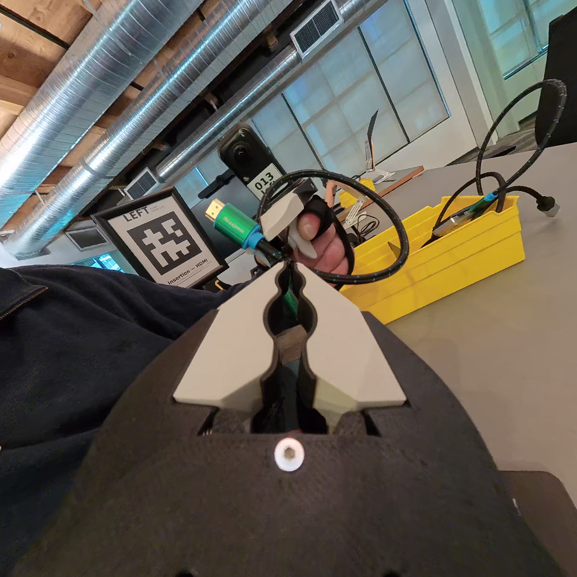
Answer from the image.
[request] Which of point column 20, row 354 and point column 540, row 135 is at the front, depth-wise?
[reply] point column 20, row 354
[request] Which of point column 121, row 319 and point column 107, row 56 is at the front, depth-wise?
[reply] point column 121, row 319
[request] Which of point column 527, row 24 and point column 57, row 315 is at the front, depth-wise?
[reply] point column 57, row 315
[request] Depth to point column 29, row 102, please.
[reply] 2362 mm
